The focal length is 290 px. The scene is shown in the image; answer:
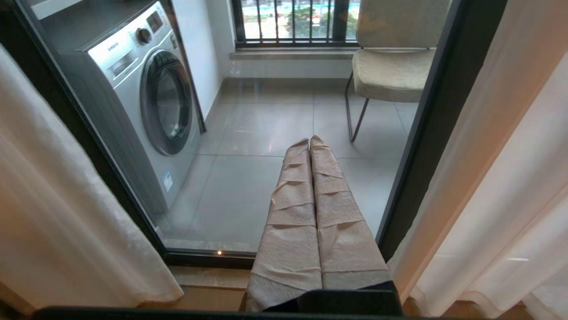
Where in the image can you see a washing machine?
(147,93)

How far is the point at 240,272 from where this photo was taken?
3.576 feet
